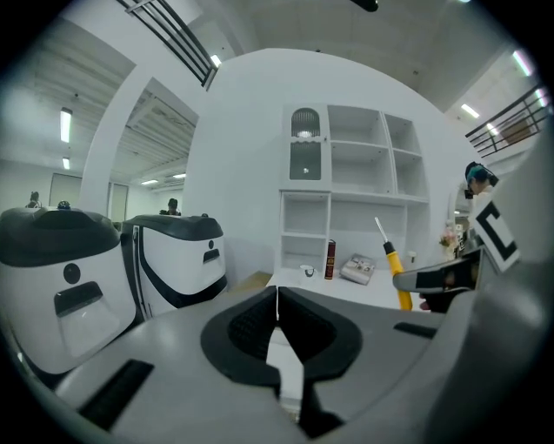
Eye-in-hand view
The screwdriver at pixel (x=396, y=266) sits 6.0 inches from the camera.
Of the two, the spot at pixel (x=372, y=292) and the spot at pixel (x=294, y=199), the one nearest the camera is the spot at pixel (x=372, y=292).
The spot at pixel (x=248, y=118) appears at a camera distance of 44.0 inches.
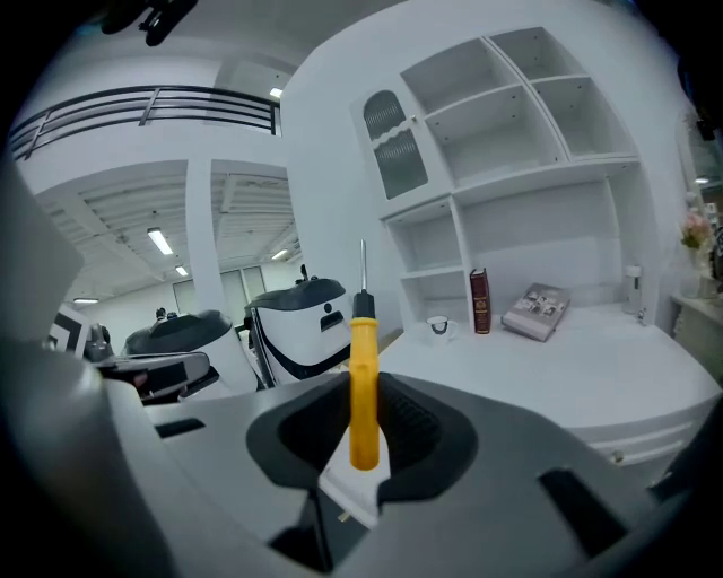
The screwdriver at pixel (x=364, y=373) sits 4.1 inches from the camera.
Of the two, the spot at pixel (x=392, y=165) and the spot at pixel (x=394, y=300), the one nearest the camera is the spot at pixel (x=392, y=165).
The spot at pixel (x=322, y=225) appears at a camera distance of 54.2 inches.
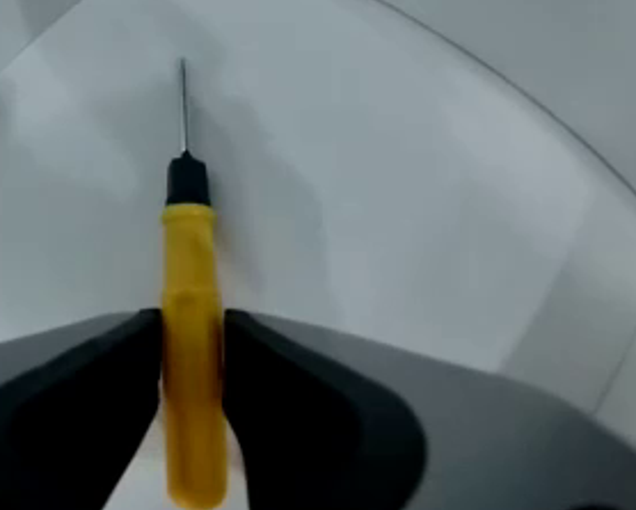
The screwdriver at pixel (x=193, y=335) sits 4.3 inches from the camera.
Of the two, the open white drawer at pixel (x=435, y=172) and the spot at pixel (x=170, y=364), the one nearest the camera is the spot at pixel (x=170, y=364).
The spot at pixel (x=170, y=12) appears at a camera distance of 5.0 inches.
